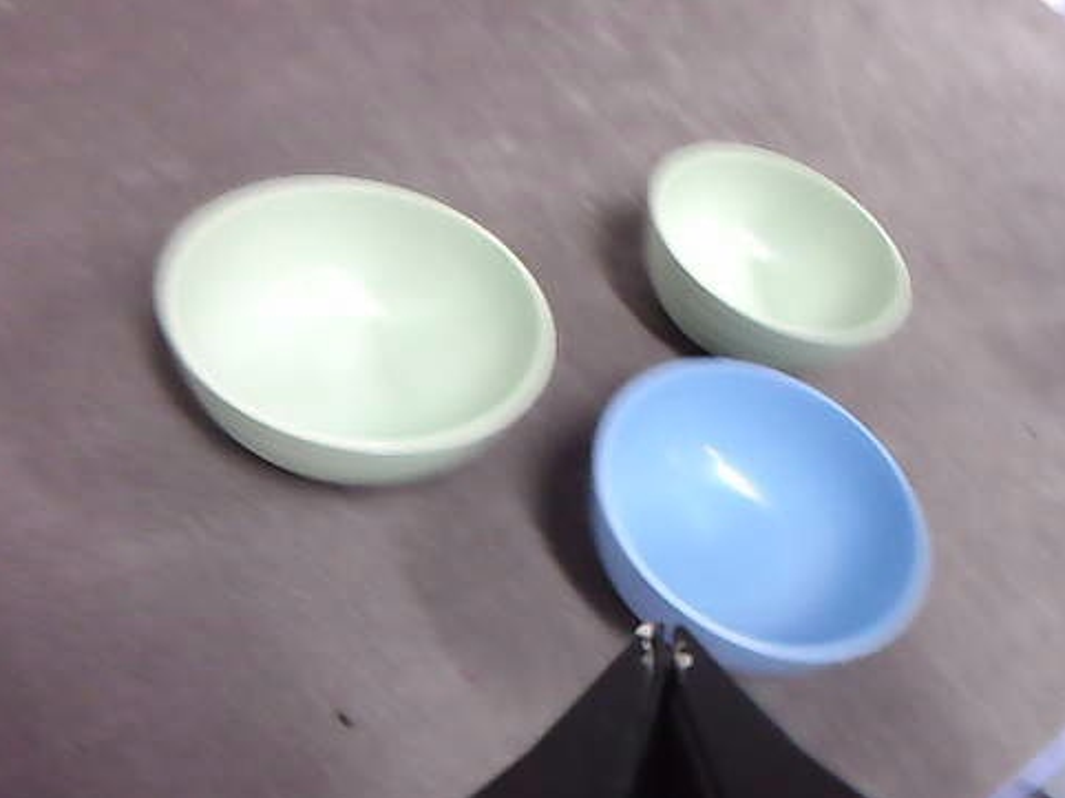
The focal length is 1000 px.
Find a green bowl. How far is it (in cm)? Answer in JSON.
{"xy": [350, 326], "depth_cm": 42.6}
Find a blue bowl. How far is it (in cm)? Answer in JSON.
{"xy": [758, 522], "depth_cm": 43.9}
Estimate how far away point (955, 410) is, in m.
0.55
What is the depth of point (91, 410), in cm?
37.0
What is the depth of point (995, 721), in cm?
43.0
